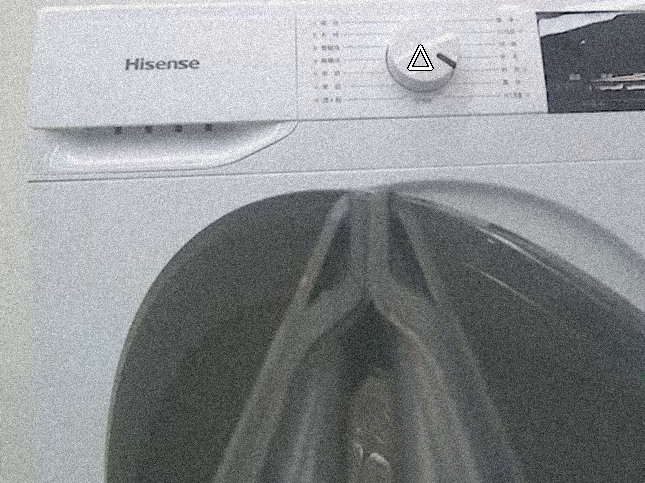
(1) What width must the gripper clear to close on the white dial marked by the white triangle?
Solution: 5.4 centimeters
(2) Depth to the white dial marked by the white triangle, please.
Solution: 44.3 centimeters
